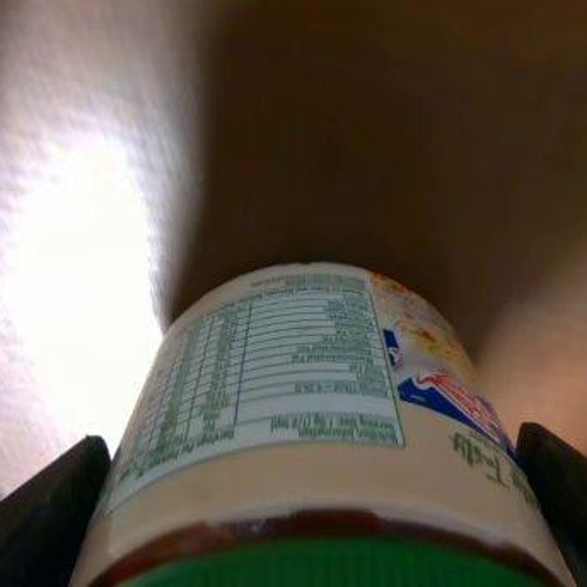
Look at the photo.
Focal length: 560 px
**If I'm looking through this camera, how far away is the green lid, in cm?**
5.5 cm

